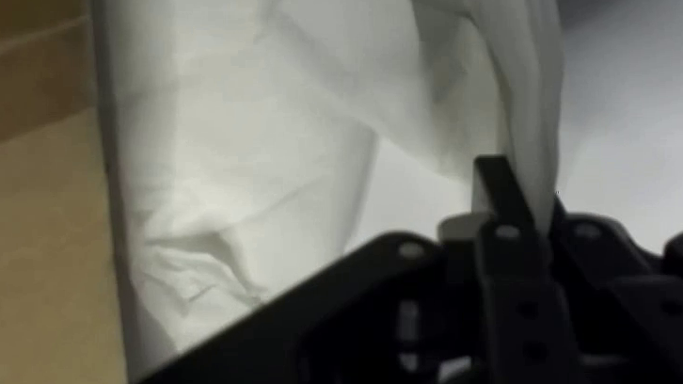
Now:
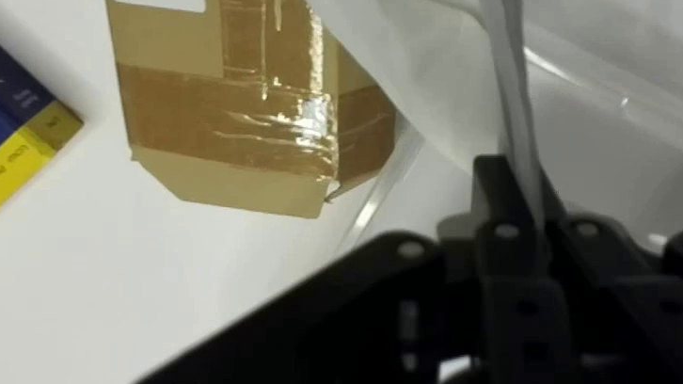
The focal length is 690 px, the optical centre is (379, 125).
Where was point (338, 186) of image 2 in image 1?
out of view
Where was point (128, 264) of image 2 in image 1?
out of view
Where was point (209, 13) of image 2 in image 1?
out of view
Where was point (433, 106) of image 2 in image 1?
moved
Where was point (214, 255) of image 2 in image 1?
out of view
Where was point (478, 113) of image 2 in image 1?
moved
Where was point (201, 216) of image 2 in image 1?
out of view
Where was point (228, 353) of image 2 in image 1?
on the gripper
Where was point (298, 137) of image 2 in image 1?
out of view
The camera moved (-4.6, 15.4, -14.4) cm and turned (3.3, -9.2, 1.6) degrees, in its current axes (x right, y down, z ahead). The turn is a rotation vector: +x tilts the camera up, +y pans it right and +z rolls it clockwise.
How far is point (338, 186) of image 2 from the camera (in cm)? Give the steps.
In image 1: out of view, so can't triangulate
Estimated depth: about 36.4 cm
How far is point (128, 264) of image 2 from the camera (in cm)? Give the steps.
In image 1: out of view, so can't triangulate
Estimated depth: about 48.3 cm
